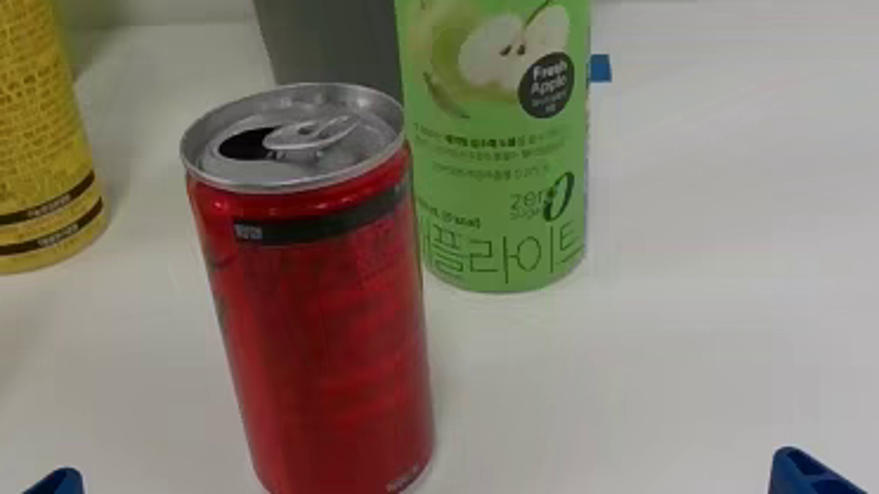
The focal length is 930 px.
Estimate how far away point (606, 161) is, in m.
0.410
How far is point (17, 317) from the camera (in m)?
0.339
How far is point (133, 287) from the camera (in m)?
0.351
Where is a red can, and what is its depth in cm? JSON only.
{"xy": [308, 228], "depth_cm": 19.7}
